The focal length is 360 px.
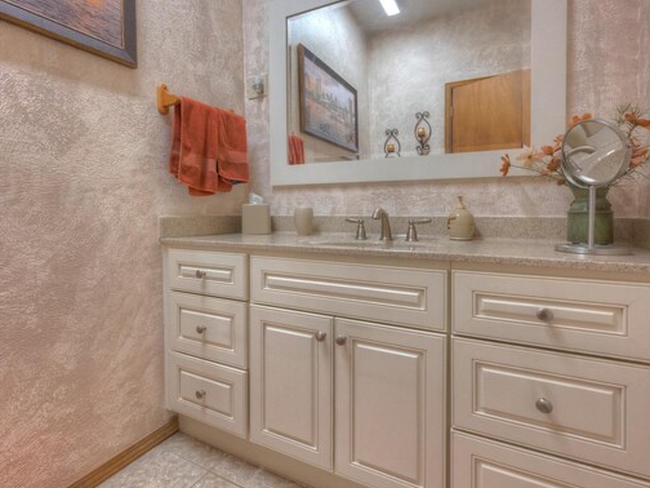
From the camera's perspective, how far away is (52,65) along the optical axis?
1.04 m

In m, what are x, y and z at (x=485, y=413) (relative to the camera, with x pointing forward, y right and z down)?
(0.93, 0.39, 0.42)

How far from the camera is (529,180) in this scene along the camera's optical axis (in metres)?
1.36

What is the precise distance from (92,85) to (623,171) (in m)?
1.61

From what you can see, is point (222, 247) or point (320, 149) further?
point (320, 149)

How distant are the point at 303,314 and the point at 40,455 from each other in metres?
0.92

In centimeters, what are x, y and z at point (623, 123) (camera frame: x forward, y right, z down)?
(115, 89, -36)

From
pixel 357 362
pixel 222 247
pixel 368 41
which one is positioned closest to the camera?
pixel 357 362

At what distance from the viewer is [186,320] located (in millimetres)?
1375

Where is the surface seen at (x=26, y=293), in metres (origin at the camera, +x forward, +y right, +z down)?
(0.99, -0.89, 0.15)

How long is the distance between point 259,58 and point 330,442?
5.84 ft

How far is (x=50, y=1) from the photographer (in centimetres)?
102

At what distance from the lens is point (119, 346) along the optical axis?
1.26 m

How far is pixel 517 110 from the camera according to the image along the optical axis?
1.36 m

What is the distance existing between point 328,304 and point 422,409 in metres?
0.38

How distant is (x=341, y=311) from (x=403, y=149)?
31.8 inches

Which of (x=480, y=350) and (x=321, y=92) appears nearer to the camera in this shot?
(x=480, y=350)

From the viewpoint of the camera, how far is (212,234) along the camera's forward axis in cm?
164

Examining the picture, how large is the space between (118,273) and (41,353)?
34cm

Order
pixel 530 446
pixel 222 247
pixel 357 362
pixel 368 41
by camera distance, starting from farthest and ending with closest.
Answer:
pixel 368 41
pixel 222 247
pixel 357 362
pixel 530 446

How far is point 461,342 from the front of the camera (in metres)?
0.95

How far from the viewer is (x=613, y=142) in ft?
3.24

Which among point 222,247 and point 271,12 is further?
point 271,12
